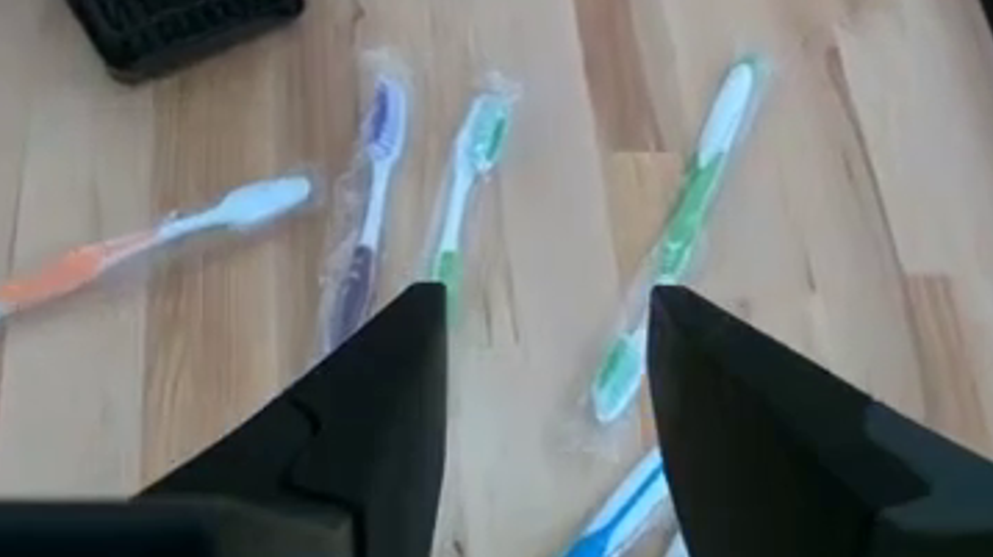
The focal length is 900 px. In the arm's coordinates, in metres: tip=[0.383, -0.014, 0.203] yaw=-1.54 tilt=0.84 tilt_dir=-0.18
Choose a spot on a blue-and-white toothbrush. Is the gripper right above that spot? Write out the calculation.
Blue-and-white toothbrush: at (639, 497)
Spot straight below the gripper: (346, 500)
Error right in the image ≈ 0.100 m
Error up in the image ≈ 0.002 m
Image right, in the arm's axes = (cos(yaw), sin(yaw)) = (cos(-1.54), sin(-1.54)) = (0.031, -1.000)
Image up, in the arm's axes = (-sin(yaw), cos(yaw)) = (1.000, 0.031)
Move = error right × image right + error up × image up = 0.100 × (0.031, -1.000) + 0.002 × (1.000, 0.031) = (0.005, -0.100) m
Target = tip + move = (0.383, -0.014) + (0.005, -0.100) = (0.388, -0.114) m
Length of the move = √(0.005² + (-0.100)²) = 0.100 m
Lined up (within 0.02 m)? 0.100 ≥ 0.02, so no
